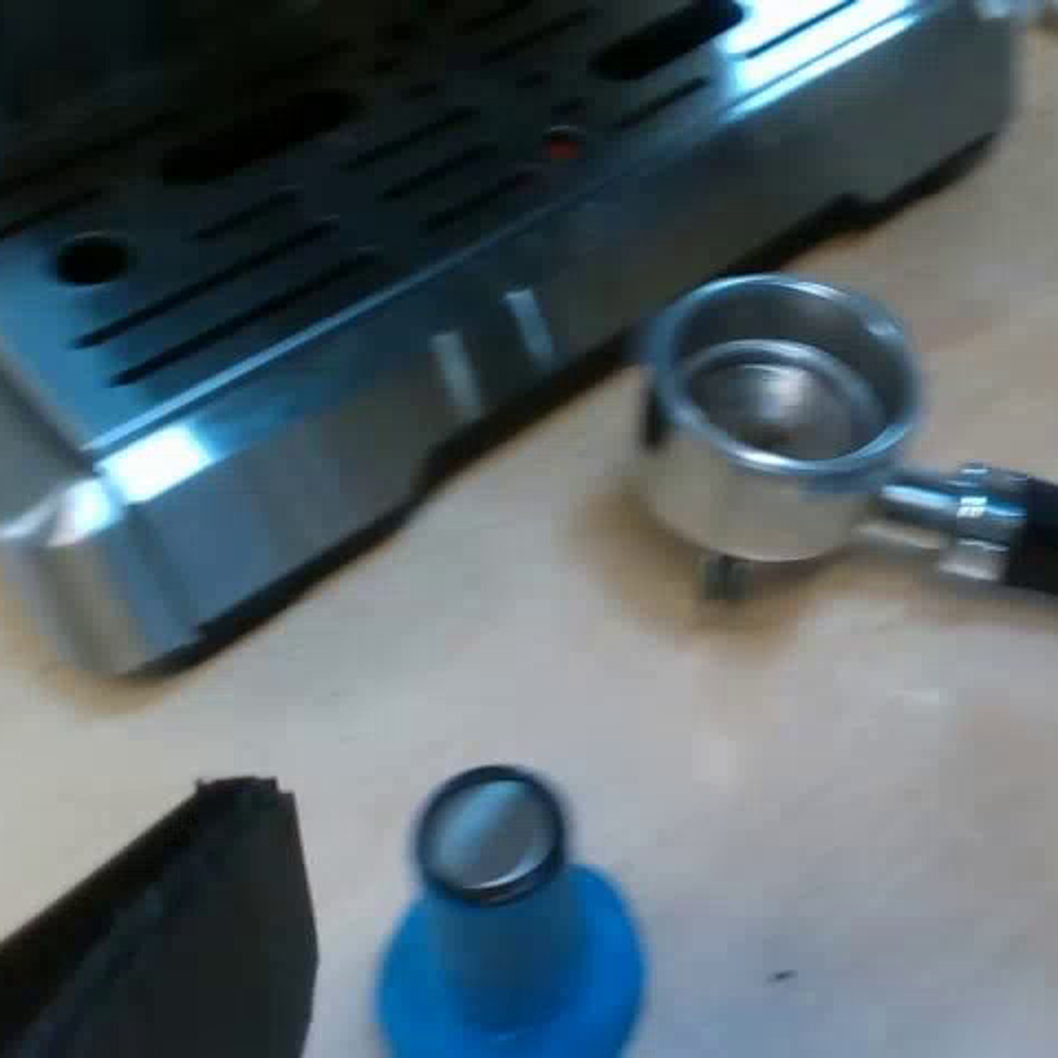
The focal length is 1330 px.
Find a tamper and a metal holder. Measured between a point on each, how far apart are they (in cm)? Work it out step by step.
Tamper: at (503, 915), depth ~ 20.3 cm
Metal holder: at (785, 419), depth ~ 30.2 cm
Gap across the image ~ 10.0 cm
Depth gap = 30.2 - 20.3 = 9.9 cm
Total distance = sqrt(gap across the image**2 + depth gap**2) = sqrt(10.0**2 + 9.9**2) = 14.1 cm
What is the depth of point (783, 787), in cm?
29.3
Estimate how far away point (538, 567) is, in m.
0.33
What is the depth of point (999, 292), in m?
0.40
